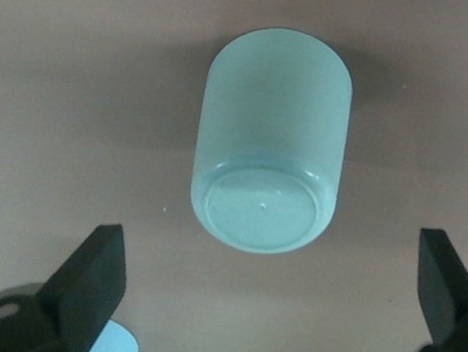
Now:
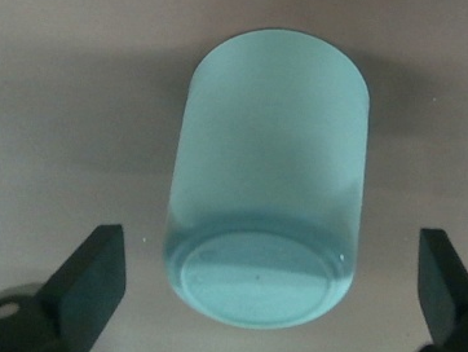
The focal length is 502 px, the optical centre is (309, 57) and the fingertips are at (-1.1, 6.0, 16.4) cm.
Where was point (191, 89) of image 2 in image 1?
[209, 76]
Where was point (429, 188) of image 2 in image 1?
[405, 161]
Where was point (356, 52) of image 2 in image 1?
[343, 48]
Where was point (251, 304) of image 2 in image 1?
[257, 231]
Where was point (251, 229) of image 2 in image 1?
[259, 166]
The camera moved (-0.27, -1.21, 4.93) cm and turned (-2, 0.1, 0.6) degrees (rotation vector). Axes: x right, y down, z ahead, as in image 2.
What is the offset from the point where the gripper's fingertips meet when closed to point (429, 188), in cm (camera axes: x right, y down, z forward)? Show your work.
Match in image 1: (405, 161)
Lens distortion: small
Corrected for the turn = (405, 161) rotated by (2, -0.1, -0.6) degrees = (404, 142)
Disparity in y = 142 − 188 = -46 px
Pixels from centre = 142 − 57 = 85 px
Depth = (focal length × move down − pixels from centre × move ahead) / disparity = (502 × (-1.21) − 85 × 4.93) / (-46) = (-607.42 − 419.05) / (-46) = -1026.47 / (-46) = 22.3 cm
Right of the camera = (x − centre x) × depth / focal length = (429 − 309) × 22.3 / 502 = 5.3 cm
Down from the camera = (y − centre y) × depth / focal length = (188 − 57) × 22.3 / 502 = 5.8 cm
From the fingertips = (right, down, depth) − fingertips = (5.3, 5.8, 22.3) − (-1.1, 6.0, 16.4) = (6.4, -0.2, 5.9) cm
Would closing now pinch that exact spot? no
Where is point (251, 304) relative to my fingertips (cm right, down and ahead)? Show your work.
Match in image 1: (257, 231)
Lens distortion: small
Corrected for the turn = (257, 231) rotated by (2, -0.1, -0.6) degrees = (258, 212)
Disparity in y = 212 − 304 = -92 px
Pixels from centre = 212 − 57 = 155 px
Depth = (focal length × move down − pixels from centre × move ahead) / disparity = (502 × (-1.21) − 155 × 4.93) / (-92) = (-607.42 − 764.15) / (-92) = -1371.57 / (-92) = 14.9 cm
Right of the camera = (x − centre x) × depth / focal length = (251 − 309) × 14.9 / 502 = -1.7 cm
Down from the camera = (y − centre y) × depth / focal length = (304 − 57) × 14.9 / 502 = 7.3 cm
From the fingertips = (right, down, depth) − fingertips = (-1.7, 7.3, 14.9) − (-1.1, 6.0, 16.4) = (-0.6, 1.3, -1.5) cm
Would closing now pinch that exact spot? maybe
